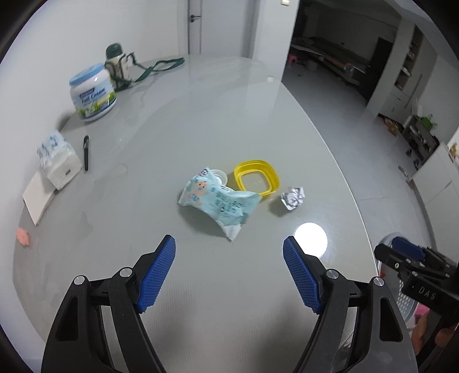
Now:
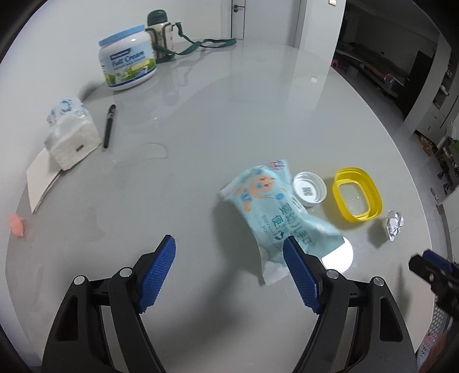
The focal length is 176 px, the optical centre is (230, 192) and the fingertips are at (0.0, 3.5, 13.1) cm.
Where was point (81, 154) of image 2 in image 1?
[69, 177]
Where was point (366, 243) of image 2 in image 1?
[268, 213]
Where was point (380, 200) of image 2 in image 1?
[278, 180]
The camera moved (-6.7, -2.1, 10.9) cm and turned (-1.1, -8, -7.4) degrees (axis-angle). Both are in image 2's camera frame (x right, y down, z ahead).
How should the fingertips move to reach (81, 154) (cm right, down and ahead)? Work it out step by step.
Match in image 1: (69, 177)
Lens distortion: too large to triangulate
Depth ≈ 20.5 cm
Right of the camera ≈ -24.0 cm
Down from the camera ≈ -6.0 cm
From the fingertips = (right, down, depth) - fingertips = (-24.0, -6.0, 20.5) - (0.0, 3.5, 13.1) = (-24.0, -9.5, 7.4) cm
Between the fingers? no
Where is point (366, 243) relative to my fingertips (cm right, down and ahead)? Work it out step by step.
Match in image 1: (268, 213)
Lens distortion: too large to triangulate
Depth ≈ 15.4 cm
Right of the camera ≈ 16.0 cm
Down from the camera ≈ 6.0 cm
From the fingertips = (right, down, depth) - fingertips = (16.0, 6.0, 15.4) - (0.0, 3.5, 13.1) = (16.0, 2.5, 2.3) cm
Between the fingers? no
